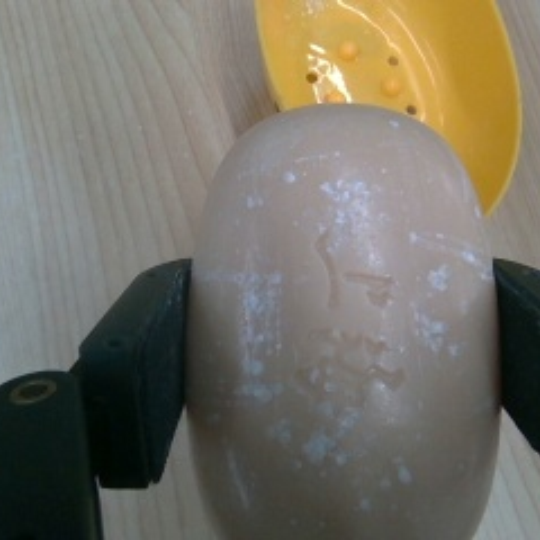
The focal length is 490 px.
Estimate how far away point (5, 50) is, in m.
0.200
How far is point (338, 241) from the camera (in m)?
0.072
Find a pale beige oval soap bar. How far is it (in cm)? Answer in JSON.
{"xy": [343, 320], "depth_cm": 6.9}
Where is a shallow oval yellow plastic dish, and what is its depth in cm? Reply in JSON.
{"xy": [412, 57], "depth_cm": 18.4}
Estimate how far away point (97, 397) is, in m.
0.064
